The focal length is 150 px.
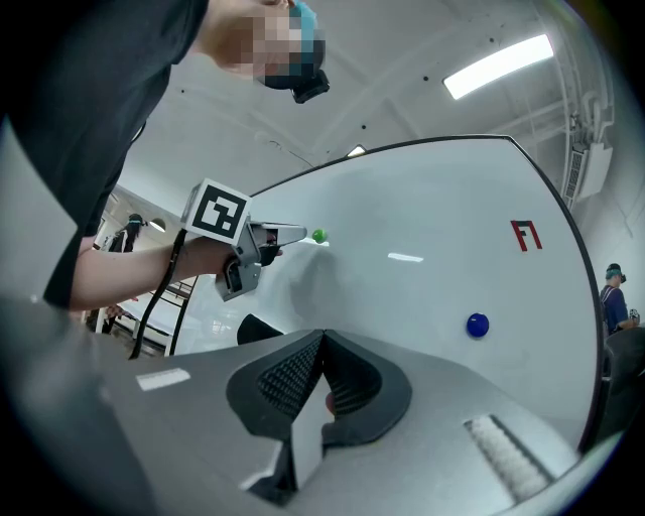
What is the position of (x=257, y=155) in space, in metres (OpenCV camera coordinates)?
(-0.985, -1.460, 1.888)

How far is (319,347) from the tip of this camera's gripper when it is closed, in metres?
0.01

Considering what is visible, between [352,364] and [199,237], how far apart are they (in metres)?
0.23

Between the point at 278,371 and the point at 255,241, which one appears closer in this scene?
the point at 278,371

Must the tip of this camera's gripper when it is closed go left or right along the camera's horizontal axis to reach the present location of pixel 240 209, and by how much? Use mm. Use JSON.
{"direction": "left", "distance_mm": 97}

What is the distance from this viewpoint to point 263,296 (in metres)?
0.32

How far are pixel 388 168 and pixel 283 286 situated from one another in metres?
0.37

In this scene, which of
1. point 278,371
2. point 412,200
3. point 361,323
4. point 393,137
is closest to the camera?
point 278,371

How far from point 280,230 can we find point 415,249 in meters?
0.21

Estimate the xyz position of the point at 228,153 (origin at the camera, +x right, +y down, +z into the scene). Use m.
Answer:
(-1.507, -1.590, 1.879)

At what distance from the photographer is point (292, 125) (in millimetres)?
1915

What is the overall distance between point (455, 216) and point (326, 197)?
293mm

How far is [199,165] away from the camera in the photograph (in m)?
2.05

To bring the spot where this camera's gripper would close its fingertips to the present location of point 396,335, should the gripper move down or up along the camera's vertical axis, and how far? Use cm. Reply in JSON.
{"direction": "down", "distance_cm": 5.3}

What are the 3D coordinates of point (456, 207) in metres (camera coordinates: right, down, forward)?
(0.230, -0.085, 0.212)

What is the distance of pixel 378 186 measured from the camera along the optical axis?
31.5 centimetres

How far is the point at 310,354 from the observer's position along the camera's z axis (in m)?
0.09

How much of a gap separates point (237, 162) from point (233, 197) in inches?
105.23

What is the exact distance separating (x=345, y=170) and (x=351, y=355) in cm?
44.8

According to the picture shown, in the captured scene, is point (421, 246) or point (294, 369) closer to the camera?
point (294, 369)

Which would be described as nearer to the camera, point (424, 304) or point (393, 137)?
point (424, 304)

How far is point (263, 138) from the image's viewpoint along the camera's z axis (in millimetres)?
1647

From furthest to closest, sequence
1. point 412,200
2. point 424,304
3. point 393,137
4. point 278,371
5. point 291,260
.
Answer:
1. point 393,137
2. point 291,260
3. point 412,200
4. point 424,304
5. point 278,371

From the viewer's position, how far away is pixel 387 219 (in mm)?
268

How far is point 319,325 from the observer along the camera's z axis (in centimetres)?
23.5

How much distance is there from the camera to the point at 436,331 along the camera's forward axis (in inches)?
6.18

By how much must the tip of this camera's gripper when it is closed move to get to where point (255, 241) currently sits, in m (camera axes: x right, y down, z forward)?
(-0.084, -0.072, 0.083)
